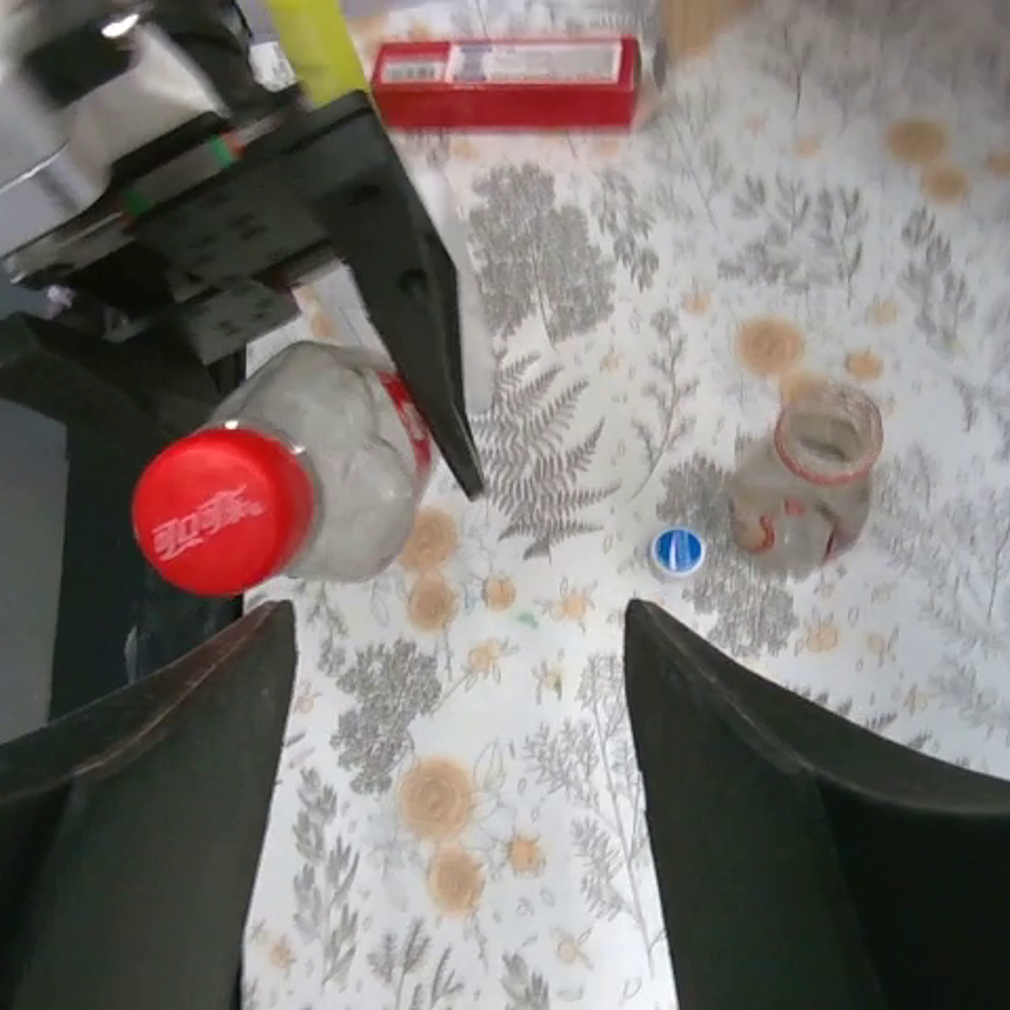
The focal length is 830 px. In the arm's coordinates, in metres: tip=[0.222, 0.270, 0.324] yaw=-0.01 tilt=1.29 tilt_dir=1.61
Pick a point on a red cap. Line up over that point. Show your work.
Red cap: at (224, 512)
Going straight down, the gripper lands at: (570, 784)
Gap right in the picture ≈ -0.037 m
Gap up in the picture ≈ 0.015 m
Picture right, in the arm's axes = (cos(yaw), sin(yaw)) = (cos(-0.01), sin(-0.01)) = (1.000, -0.010)
Picture up, in the arm's axes = (-sin(yaw), cos(yaw)) = (0.010, 1.000)
Move = gap right × picture right + gap up × picture up = -0.037 × (1.000, -0.010) + 0.015 × (0.010, 1.000) = (-0.037, 0.015) m
Target = tip + move = (0.222, 0.270) + (-0.037, 0.015) = (0.185, 0.285) m
Length of the move = √((-0.037)² + 0.015²) = 0.040 m
Lined up before moving (within 0.02 m)? 0.040 ≥ 0.02, so no
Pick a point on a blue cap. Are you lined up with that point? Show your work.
Blue cap: at (676, 552)
Going straight down, the gripper lands at: (570, 784)
Gap right in the picture ≈ 0.064 m
Gap up in the picture ≈ 0.117 m
Picture right, in the arm's axes = (cos(yaw), sin(yaw)) = (cos(-0.01), sin(-0.01)) = (1.000, -0.010)
Picture up, in the arm's axes = (-sin(yaw), cos(yaw)) = (0.010, 1.000)
Move = gap right × picture right + gap up × picture up = 0.064 × (1.000, -0.010) + 0.117 × (0.010, 1.000) = (0.065, 0.116) m
Target = tip + move = (0.222, 0.270) + (0.065, 0.116) = (0.287, 0.386) m
Length of the move = √(0.065² + 0.116²) = 0.133 m
Lined up (within 0.02 m)? 0.133 ≥ 0.02, so no
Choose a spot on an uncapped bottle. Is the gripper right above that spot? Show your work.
Uncapped bottle: at (806, 480)
Going straight down, the gripper lands at: (570, 784)
Gap right in the picture ≈ 0.110 m
Gap up in the picture ≈ 0.105 m
Picture right, in the arm's axes = (cos(yaw), sin(yaw)) = (cos(-0.01), sin(-0.01)) = (1.000, -0.010)
Picture up, in the arm's axes = (-sin(yaw), cos(yaw)) = (0.010, 1.000)
Move = gap right × picture right + gap up × picture up = 0.110 × (1.000, -0.010) + 0.105 × (0.010, 1.000) = (0.111, 0.104) m
Target = tip + move = (0.222, 0.270) + (0.111, 0.104) = (0.333, 0.374) m
Length of the move = √(0.111² + 0.104²) = 0.152 m
Lined up (within 0.02 m)? 0.152 ≥ 0.02, so no
